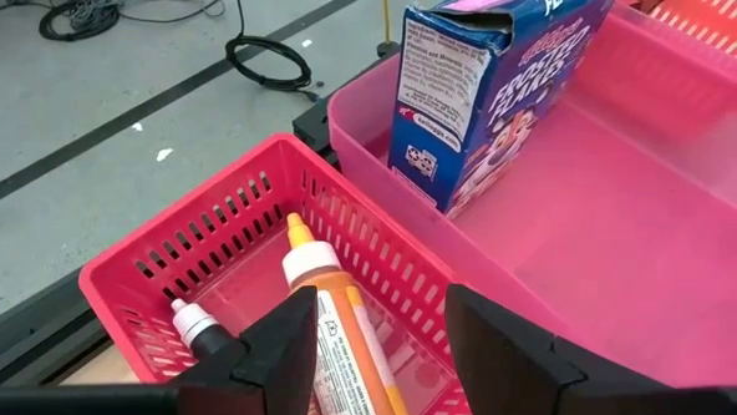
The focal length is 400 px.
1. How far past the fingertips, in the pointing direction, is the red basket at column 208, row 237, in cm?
around 8.8 centimetres
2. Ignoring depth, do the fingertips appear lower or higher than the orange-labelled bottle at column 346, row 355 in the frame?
higher
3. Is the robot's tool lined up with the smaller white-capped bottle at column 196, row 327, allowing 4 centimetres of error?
no
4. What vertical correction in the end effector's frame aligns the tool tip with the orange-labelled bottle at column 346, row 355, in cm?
5.0 centimetres down
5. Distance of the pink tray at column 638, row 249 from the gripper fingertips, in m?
around 0.198 metres
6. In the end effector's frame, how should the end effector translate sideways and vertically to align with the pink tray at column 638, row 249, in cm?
15.8 centimetres right, 3.4 centimetres down
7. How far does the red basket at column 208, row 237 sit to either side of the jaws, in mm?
76 millimetres left
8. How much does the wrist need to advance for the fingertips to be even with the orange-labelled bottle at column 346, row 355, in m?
around 0.041 metres
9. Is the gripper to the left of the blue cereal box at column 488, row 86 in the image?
yes
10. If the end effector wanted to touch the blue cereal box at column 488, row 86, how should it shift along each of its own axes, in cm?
4.1 centimetres right, 5.4 centimetres up, 5.3 centimetres forward
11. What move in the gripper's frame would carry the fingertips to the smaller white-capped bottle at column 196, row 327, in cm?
7.9 centimetres left, 5.4 centimetres down, 6.6 centimetres forward
